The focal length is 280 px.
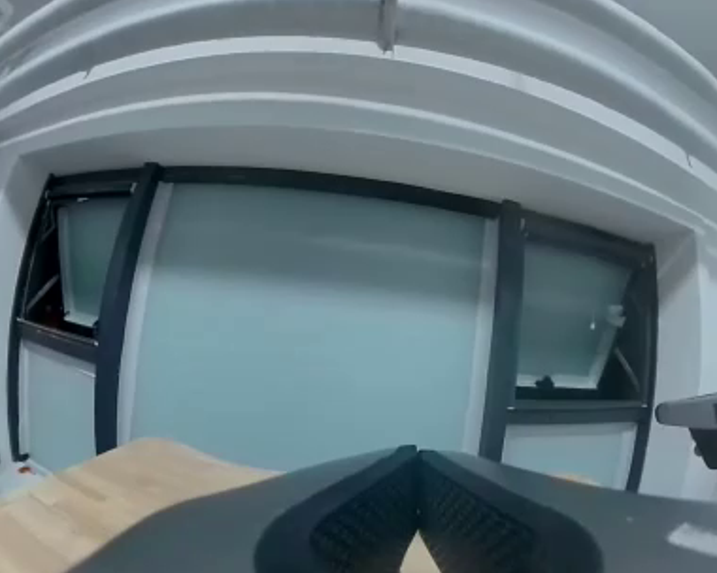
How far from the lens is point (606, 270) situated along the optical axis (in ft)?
4.052

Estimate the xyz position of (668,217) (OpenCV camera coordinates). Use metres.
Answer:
(1.398, -0.367, 0.834)

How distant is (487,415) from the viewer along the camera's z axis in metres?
0.994

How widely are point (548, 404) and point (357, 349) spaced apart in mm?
863

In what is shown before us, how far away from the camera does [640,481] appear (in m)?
0.833

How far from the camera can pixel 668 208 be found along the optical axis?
0.846 metres

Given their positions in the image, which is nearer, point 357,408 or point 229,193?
point 357,408

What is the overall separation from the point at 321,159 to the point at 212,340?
87.9 centimetres

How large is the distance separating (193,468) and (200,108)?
3.989 feet

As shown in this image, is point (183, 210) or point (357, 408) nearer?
point (357, 408)

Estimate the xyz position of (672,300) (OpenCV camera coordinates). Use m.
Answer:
(1.579, 0.035, 0.918)

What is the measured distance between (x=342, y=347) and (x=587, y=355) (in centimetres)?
143.6

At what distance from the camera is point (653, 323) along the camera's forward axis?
1009mm

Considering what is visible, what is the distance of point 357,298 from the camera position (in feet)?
3.895

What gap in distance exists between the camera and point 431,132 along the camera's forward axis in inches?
36.31

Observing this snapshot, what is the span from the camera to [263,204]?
4.238 feet
